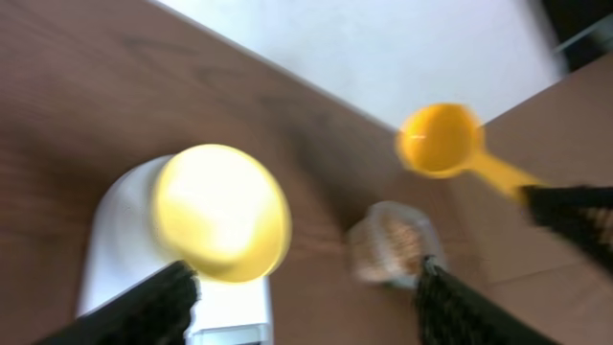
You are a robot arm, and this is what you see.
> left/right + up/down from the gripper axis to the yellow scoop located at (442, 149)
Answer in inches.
right 4.7 inches, down 1.3 inches
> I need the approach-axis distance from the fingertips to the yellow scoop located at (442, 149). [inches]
about 7.4 inches
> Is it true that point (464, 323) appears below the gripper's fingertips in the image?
yes
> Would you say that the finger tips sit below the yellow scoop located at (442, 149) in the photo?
yes
